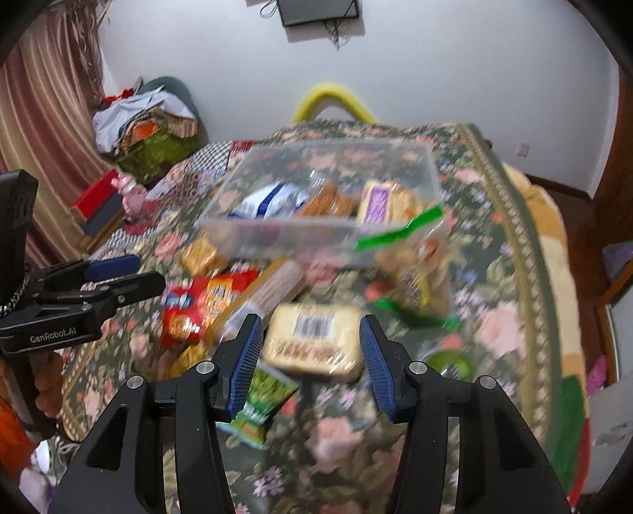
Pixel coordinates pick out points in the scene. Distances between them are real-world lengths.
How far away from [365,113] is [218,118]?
964mm

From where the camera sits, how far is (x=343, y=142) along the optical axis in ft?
0.963

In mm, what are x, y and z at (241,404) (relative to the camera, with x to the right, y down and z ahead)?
(-24, 49, 72)

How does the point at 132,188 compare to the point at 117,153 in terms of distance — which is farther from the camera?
the point at 117,153

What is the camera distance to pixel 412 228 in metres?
0.178

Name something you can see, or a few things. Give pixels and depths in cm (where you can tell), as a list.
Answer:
- green sachet (257, 403): 16.2 cm
- green-topped bag (412, 253): 17.1 cm
- barcoded pack (317, 340): 17.6 cm
- yellow hoop (336, 95)
- floral cloth (495, 324): 17.4 cm

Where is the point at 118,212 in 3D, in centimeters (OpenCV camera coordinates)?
(-87.2, -22.7, 85.3)

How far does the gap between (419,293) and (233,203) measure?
24.7cm

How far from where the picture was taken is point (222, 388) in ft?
0.227

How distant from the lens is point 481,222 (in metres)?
0.255

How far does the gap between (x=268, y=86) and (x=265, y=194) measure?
4.273ft

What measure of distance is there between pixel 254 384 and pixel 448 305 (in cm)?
17.1

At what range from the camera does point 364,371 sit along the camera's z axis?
188 millimetres

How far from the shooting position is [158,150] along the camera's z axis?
1194 millimetres

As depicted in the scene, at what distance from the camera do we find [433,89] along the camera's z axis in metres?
0.956

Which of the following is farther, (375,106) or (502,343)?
(375,106)

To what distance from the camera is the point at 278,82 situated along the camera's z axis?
113.2 cm

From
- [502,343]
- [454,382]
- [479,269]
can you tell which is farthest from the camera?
[479,269]
